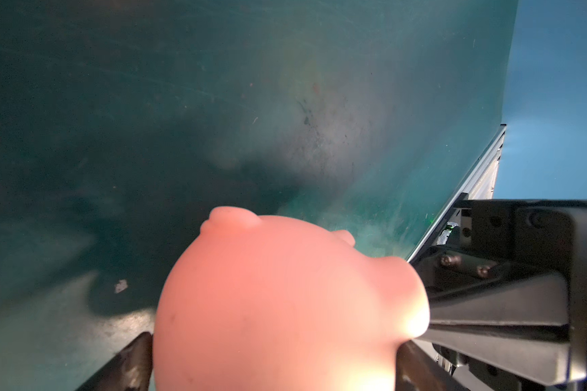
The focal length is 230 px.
In camera terms, does the TCP go up or down to point at the peach piggy bank at <282, 312>?
(a) down
(b) up
Answer: (b) up
i need the depth for the peach piggy bank at <282, 312>
(a) 0.04 m
(b) 0.07 m
(c) 0.02 m
Answer: (b) 0.07 m
